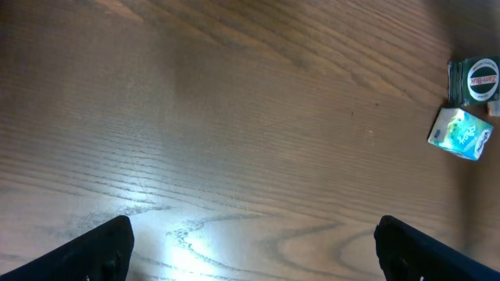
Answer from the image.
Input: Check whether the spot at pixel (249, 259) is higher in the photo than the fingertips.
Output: no
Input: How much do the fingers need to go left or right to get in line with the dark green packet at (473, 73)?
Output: right 298 millimeters
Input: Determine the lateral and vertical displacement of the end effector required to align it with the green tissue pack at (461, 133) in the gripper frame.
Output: right 290 millimeters, down 70 millimeters
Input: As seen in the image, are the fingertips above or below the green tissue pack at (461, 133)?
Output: below
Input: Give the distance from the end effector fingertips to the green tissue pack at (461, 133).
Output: 387 millimeters
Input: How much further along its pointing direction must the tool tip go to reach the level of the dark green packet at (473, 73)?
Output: 274 millimeters
